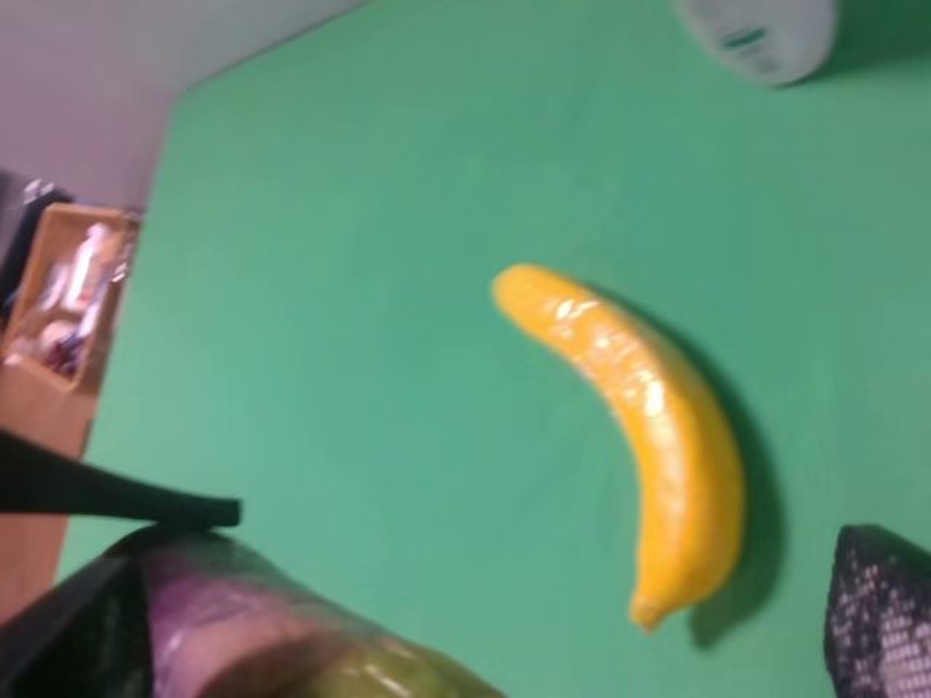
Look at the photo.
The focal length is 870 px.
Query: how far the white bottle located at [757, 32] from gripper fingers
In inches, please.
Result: Estimated at 12.0 in.
